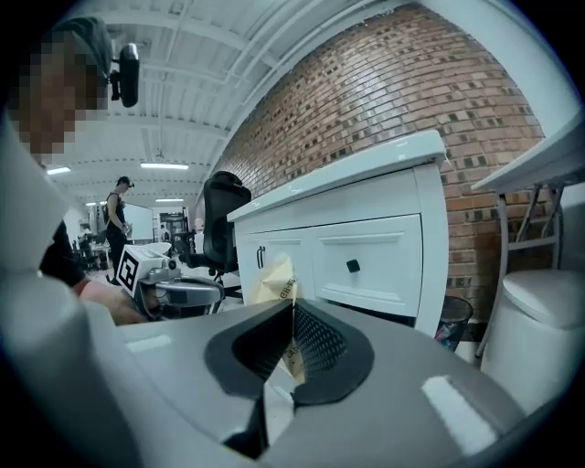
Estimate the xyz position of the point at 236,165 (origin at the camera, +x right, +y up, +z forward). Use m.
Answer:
(-0.891, 1.054, 1.958)

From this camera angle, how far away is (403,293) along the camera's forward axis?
231 millimetres

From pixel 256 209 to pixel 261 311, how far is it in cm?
54.0

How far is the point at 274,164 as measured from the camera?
124.6 centimetres

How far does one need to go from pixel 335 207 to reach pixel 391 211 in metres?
0.14

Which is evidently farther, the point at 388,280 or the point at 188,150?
the point at 188,150

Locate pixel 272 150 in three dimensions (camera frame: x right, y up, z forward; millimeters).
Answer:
(-200, 823, 1248)

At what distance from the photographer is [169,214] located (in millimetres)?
3889

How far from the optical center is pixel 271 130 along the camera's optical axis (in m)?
1.24

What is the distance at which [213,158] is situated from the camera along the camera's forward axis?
313.8 centimetres

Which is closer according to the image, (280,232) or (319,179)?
(319,179)

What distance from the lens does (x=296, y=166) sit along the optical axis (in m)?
1.04

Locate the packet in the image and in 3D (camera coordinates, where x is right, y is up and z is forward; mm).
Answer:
(273, 281), at (-16, -41, 110)

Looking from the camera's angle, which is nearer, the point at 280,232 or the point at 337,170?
the point at 337,170

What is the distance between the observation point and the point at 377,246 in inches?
10.87

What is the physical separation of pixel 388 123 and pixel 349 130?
0.756 ft

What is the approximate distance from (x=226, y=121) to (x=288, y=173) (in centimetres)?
225.8

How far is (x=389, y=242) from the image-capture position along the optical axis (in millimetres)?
252
